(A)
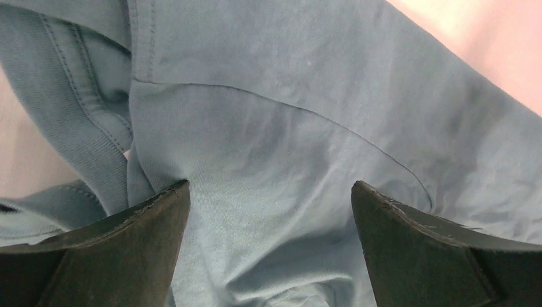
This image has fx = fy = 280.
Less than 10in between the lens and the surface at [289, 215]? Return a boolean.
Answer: true
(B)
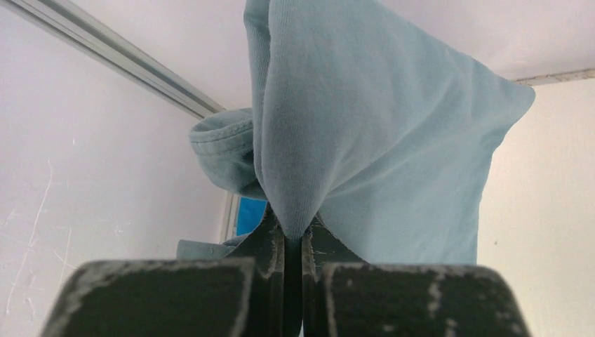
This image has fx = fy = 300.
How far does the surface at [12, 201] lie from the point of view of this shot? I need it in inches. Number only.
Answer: 11
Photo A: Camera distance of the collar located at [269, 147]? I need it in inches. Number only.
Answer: 6
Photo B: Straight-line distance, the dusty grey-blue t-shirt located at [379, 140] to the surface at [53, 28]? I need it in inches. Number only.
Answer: 15
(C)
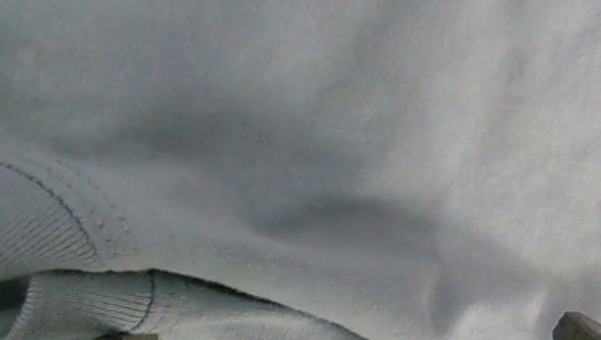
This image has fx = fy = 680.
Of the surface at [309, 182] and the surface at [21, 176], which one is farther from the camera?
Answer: surface at [309, 182]
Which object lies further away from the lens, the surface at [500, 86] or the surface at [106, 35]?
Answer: surface at [500, 86]
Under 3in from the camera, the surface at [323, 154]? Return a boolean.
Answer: false
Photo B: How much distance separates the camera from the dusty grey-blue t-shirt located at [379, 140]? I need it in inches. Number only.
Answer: 5
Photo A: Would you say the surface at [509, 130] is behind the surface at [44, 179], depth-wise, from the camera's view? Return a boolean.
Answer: true
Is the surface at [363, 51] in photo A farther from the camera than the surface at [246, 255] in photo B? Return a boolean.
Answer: true
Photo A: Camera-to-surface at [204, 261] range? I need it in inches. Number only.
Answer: 7
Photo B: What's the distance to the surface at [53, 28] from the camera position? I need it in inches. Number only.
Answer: 12
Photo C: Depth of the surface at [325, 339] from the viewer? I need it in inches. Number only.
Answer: 7
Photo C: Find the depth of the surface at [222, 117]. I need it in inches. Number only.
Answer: 6
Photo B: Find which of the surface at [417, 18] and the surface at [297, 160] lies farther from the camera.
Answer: surface at [417, 18]
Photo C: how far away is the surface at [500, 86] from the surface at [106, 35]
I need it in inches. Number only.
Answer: 4
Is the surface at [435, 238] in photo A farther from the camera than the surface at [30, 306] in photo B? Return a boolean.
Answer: false
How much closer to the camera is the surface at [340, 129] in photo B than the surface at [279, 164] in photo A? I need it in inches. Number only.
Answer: 2
